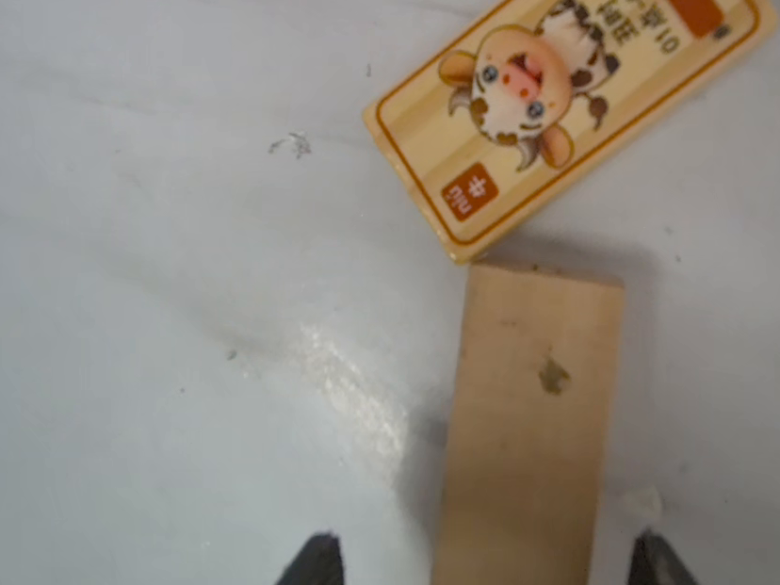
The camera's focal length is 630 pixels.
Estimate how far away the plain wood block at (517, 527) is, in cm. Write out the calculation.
Actual size ≈ 2.4 cm
Edges: (439, 517), (594, 538)
Size in the image = √((594 - 439)² + (538 - 517)²) = 156 px
Depth = focal length × actual size / size in the image = 630 × 2.4 / 156 = 9.7 cm
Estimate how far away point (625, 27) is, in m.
0.096
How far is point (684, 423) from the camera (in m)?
0.109
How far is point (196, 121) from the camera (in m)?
0.123
